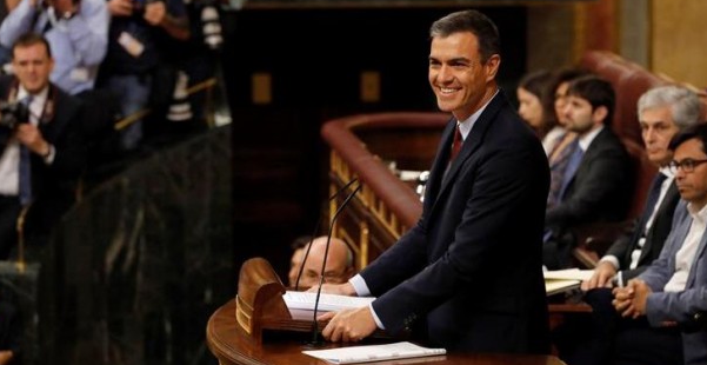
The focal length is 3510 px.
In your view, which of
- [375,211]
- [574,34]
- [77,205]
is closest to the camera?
[375,211]

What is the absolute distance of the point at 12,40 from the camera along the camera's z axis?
1540 centimetres

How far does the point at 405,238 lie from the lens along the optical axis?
8.16 metres

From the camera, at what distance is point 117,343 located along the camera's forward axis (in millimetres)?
16533

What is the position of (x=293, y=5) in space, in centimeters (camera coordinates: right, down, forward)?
(-36, -107, 2122)

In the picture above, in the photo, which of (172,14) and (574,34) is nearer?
(172,14)

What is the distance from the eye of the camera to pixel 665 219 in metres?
11.5

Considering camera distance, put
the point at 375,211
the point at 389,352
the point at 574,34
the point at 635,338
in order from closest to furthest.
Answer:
the point at 389,352 → the point at 635,338 → the point at 375,211 → the point at 574,34

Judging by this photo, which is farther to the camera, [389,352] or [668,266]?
[668,266]

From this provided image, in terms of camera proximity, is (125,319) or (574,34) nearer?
(125,319)

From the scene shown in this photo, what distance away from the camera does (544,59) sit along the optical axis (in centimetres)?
2275

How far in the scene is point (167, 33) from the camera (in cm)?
1672

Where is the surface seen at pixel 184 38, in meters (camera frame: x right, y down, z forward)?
(-0.82, -0.70, 16.95)

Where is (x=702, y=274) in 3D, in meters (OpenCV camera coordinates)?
(1.03, 0.27, 10.33)

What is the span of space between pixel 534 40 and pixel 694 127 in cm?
1231

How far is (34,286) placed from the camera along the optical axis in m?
15.4

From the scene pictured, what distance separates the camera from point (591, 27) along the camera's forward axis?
22248mm

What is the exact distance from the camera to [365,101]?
24.1 meters

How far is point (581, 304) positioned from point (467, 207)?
10.4 ft

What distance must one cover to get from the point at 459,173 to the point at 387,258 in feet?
1.82

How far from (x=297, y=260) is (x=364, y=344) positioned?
4.53m

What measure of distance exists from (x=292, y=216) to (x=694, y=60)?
425 cm

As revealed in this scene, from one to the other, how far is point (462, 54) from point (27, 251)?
8.25m
